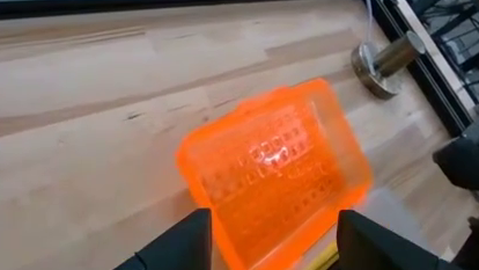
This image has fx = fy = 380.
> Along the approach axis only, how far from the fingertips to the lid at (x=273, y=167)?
Around 258 millimetres.
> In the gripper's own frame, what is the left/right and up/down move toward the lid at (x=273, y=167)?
Right 16 millimetres, down 77 millimetres.
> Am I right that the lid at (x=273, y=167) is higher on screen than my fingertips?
Yes.
